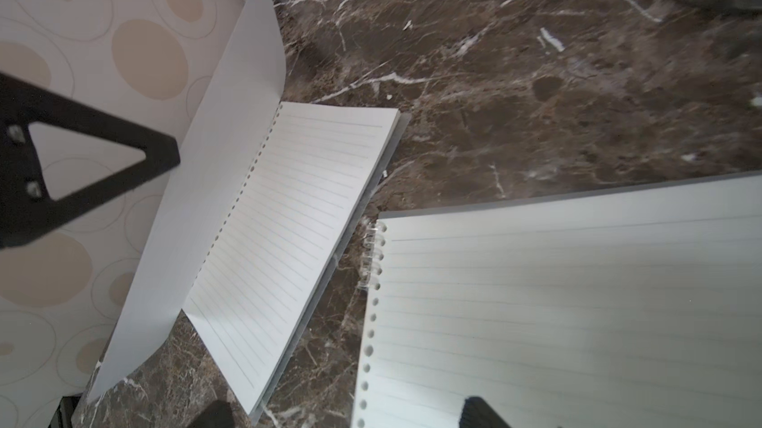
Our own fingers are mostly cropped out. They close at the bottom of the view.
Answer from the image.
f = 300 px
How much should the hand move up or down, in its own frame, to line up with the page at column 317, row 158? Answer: Up: 24 mm.
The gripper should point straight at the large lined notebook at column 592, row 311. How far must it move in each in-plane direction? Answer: Right: 111 mm; up: 0 mm.
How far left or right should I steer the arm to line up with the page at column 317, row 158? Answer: Left: 31 mm.
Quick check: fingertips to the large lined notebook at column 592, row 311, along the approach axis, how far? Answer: 47 mm.
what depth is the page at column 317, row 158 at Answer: 296 mm.
